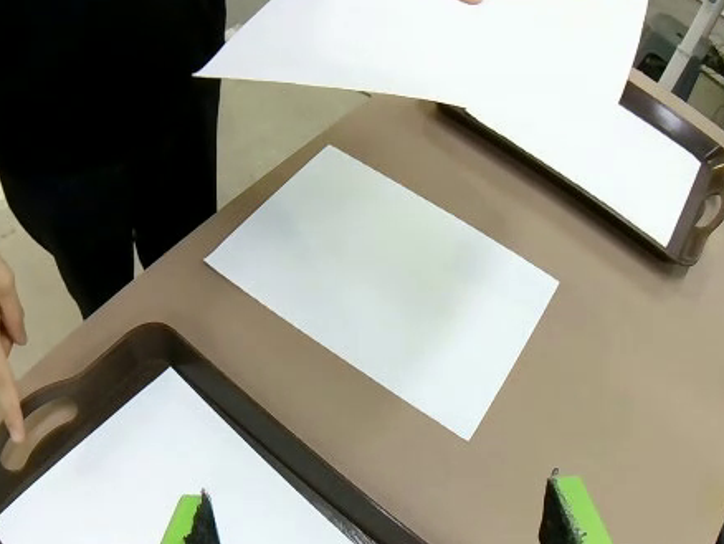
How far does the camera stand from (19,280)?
4.961 feet

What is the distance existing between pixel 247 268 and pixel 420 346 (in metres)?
0.180

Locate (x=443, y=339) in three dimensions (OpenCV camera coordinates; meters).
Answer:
(0.077, 0.063, 0.551)

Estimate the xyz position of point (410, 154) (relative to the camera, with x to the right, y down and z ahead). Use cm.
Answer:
(5.6, -13.5, 67.8)

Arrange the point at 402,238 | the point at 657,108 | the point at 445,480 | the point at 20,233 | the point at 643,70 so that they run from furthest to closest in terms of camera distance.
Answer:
the point at 643,70, the point at 20,233, the point at 657,108, the point at 402,238, the point at 445,480

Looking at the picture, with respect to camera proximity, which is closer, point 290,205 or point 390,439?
point 390,439

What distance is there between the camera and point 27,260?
155.0 cm

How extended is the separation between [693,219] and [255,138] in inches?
59.35

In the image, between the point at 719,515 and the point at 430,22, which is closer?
the point at 430,22

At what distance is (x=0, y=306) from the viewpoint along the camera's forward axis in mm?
382

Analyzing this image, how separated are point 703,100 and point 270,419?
111.46 inches

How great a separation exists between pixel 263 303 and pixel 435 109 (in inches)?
13.79

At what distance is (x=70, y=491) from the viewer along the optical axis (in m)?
0.418

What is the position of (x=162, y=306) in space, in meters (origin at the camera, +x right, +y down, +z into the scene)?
(-0.183, 0.031, 0.529)

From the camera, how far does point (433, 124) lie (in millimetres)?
713

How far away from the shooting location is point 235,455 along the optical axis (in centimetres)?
45.8

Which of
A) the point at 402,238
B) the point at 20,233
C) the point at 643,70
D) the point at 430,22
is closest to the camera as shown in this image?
the point at 430,22

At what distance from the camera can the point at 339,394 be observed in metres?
0.507

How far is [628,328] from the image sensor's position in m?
0.590

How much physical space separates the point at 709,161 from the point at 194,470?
787mm

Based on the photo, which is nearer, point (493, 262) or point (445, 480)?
point (445, 480)

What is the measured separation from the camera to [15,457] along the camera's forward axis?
1.387ft

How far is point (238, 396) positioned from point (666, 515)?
409 mm
